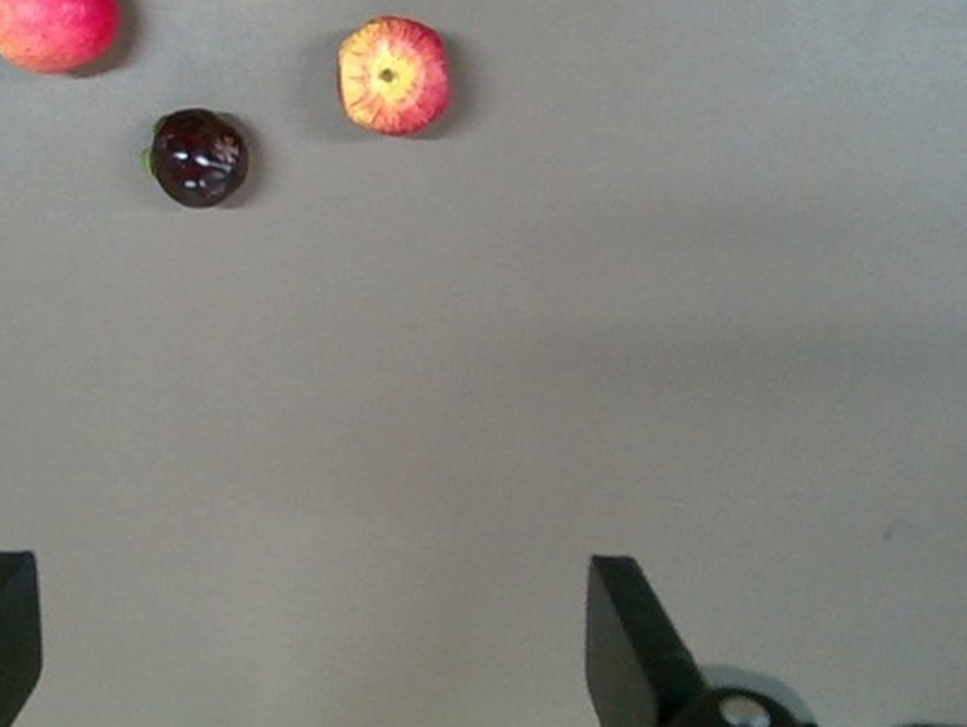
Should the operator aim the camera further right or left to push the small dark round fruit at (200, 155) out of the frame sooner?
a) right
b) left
a)
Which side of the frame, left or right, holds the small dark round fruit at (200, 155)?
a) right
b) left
b)
